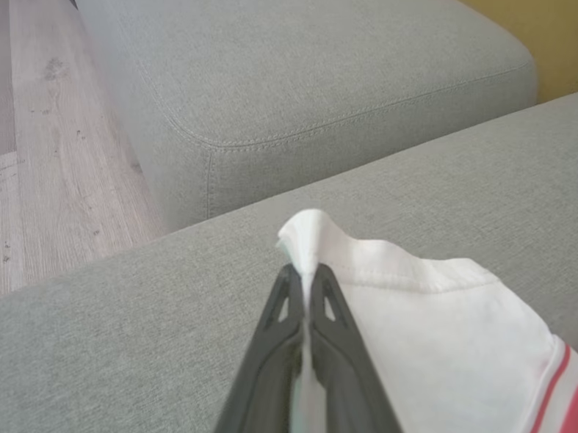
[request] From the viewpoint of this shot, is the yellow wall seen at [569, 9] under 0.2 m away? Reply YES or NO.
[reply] NO
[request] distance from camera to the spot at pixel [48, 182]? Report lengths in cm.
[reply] Approximately 79.7 cm
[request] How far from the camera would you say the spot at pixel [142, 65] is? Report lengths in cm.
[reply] Approximately 45.9 cm
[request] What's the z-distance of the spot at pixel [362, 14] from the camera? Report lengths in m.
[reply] Approximately 0.495 m
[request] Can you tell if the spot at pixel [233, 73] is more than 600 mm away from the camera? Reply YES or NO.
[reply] NO
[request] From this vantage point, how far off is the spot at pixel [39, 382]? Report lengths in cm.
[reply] Approximately 17.3 cm
